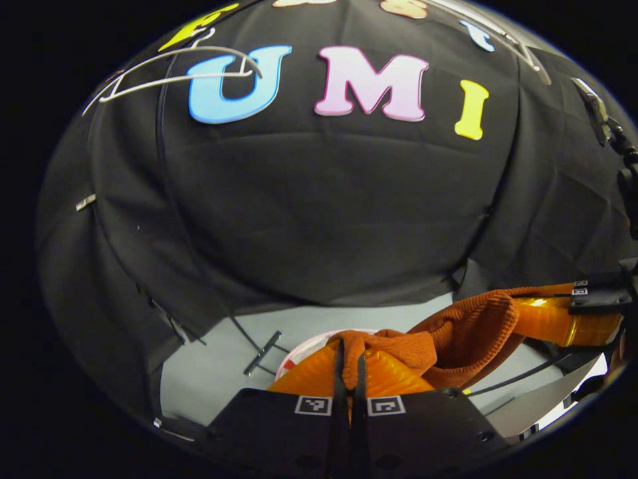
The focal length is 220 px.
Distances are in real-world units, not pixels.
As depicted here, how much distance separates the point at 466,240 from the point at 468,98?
74.9 cm

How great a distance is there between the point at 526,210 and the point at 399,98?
820mm

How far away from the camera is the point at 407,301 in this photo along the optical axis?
102.1 centimetres

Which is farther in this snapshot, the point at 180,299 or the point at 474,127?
the point at 180,299

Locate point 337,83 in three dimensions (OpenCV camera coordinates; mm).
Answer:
(30, -506, 451)

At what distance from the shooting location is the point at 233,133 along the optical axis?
1.673ft

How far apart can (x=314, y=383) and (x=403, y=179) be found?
70.0 cm

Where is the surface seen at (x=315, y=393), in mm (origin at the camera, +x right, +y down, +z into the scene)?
(-5, 78, 72)

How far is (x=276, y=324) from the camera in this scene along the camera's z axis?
1013 millimetres

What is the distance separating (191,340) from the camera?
0.934 m

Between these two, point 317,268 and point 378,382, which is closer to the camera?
point 378,382

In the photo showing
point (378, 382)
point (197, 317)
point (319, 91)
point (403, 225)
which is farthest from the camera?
point (197, 317)

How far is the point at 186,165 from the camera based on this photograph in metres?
0.538

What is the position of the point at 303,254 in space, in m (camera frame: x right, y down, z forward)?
(-0.060, 0.063, 0.795)

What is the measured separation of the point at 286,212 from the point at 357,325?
0.718 metres

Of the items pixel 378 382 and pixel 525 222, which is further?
pixel 525 222

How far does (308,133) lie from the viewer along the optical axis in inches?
21.44

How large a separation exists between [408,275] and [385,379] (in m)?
0.950

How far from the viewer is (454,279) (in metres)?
1.023

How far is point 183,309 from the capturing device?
86.1 centimetres

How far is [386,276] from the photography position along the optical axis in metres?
0.925

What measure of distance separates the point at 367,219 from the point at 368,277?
0.333m

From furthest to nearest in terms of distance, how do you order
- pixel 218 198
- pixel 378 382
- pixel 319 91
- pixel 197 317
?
pixel 197 317 → pixel 218 198 → pixel 319 91 → pixel 378 382
